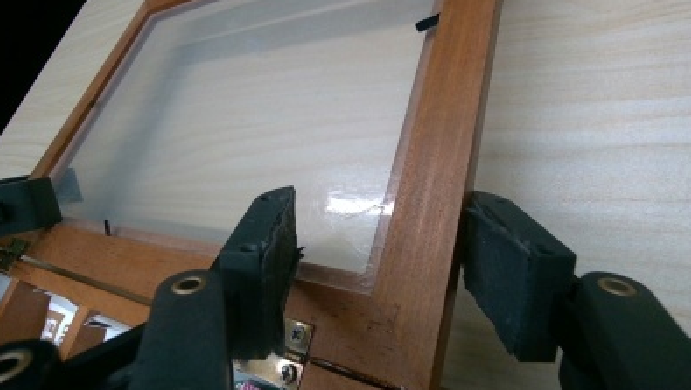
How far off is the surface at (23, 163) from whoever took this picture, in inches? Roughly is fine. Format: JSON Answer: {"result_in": 14}
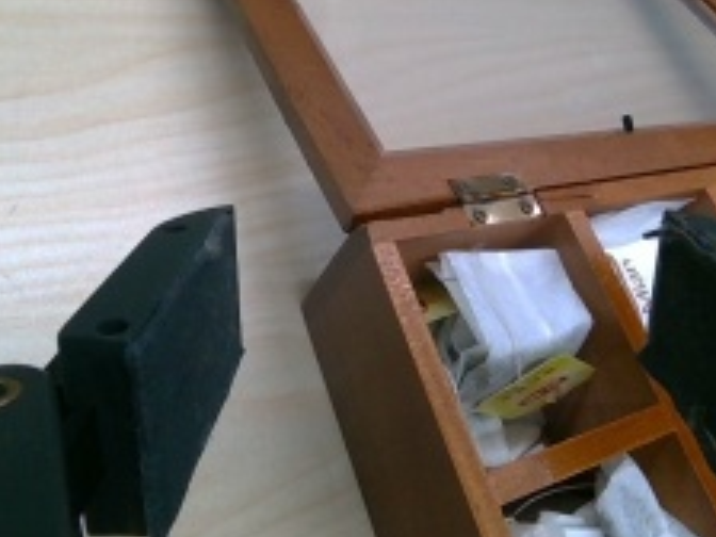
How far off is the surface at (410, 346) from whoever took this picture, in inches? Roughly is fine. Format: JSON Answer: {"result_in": 6}
